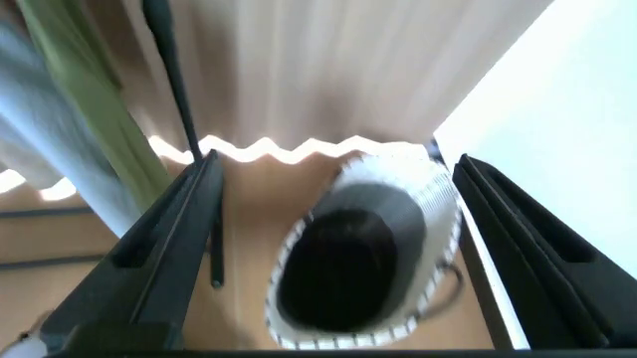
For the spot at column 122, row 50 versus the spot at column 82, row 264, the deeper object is the spot at column 82, row 264.
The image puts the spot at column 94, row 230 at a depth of 38.9 inches.
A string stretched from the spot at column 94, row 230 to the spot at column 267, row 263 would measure 21.5 inches.
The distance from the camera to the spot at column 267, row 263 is 41.6 inches.
